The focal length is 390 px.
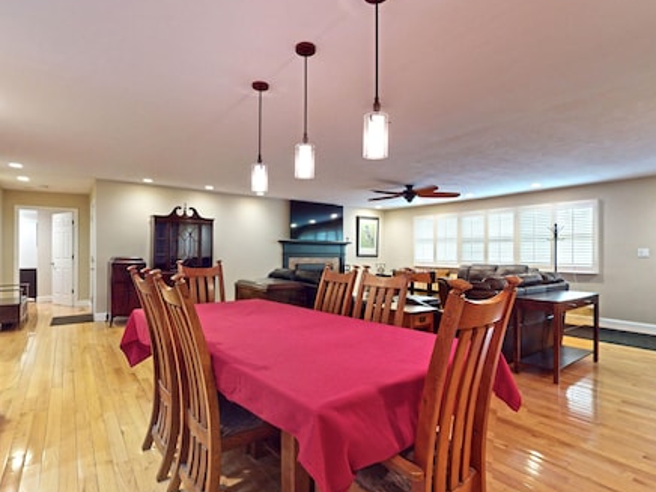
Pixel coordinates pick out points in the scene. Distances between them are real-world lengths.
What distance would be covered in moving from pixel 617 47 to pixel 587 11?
515 millimetres

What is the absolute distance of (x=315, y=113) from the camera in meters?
3.16

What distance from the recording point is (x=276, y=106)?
2985mm

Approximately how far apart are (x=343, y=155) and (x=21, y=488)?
155 inches

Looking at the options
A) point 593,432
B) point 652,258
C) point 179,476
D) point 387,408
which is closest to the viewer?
point 387,408

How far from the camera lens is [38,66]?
2.32 meters

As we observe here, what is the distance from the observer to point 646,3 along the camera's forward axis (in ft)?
5.91

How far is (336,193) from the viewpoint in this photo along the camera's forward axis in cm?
743

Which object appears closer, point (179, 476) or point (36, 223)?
point (179, 476)

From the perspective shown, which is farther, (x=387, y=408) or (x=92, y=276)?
(x=92, y=276)

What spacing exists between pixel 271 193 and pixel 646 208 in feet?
19.6

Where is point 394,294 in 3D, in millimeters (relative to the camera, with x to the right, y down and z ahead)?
(415, 303, 2454)

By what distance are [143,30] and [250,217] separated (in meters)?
5.90

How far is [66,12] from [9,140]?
293cm

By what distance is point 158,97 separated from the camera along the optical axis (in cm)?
280

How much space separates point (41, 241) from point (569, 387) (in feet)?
32.6

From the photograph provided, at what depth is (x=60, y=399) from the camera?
2929 millimetres

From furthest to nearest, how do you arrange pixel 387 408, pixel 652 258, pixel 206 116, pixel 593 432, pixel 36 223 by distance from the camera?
pixel 36 223 > pixel 652 258 > pixel 206 116 > pixel 593 432 > pixel 387 408

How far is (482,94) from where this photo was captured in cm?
280

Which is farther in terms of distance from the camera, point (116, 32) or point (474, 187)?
point (474, 187)

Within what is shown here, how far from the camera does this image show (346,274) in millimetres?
2744

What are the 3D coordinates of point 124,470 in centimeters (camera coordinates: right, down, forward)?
(-110, 121, 204)

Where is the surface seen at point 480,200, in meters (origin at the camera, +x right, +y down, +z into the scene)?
(3.10, -0.92, 8.08)
